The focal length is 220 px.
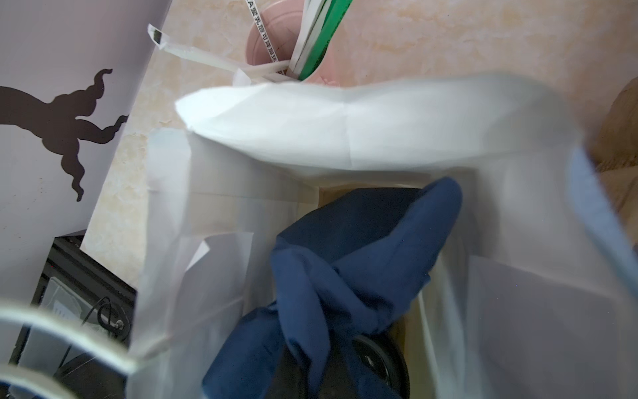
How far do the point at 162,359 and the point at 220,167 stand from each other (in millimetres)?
66

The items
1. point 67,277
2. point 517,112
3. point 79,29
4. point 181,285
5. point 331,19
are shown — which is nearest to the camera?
point 517,112

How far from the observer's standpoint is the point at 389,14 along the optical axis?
32.3 cm

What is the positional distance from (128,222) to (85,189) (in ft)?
0.52

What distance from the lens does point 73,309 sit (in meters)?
0.41

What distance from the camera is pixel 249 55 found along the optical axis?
0.24m

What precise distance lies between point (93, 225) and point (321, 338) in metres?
0.54

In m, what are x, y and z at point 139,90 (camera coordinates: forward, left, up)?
(0.421, 0.320, 0.173)

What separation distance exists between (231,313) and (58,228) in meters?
0.57

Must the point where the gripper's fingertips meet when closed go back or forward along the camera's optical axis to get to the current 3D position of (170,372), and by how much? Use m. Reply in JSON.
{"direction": "back", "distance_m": 0.018}

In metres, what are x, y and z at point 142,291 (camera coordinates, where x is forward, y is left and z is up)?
(0.072, 0.054, -0.031)

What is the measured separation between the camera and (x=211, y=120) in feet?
0.25

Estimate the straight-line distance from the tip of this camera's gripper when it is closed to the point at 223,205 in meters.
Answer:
0.06

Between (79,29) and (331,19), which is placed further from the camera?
(79,29)

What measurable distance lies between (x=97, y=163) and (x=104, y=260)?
7.68 inches

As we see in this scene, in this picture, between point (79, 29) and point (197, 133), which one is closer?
point (197, 133)

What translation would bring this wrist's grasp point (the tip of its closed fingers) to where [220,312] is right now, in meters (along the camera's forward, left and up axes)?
(0.003, 0.038, 0.000)

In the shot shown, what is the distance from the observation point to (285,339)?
7.2 centimetres

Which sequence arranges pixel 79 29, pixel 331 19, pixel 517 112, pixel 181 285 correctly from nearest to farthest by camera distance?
pixel 517 112 → pixel 181 285 → pixel 331 19 → pixel 79 29

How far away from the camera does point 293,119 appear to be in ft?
0.24

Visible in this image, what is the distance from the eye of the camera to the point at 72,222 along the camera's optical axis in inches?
18.22

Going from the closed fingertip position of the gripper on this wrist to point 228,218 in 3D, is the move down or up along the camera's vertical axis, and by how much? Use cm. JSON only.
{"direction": "up", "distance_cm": 3.8}

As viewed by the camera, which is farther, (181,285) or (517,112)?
(181,285)

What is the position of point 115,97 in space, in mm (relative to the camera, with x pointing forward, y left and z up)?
(454, 394, 174)

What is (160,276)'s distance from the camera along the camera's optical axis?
7.3cm

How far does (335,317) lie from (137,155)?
0.47m

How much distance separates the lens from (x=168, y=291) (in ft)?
0.24
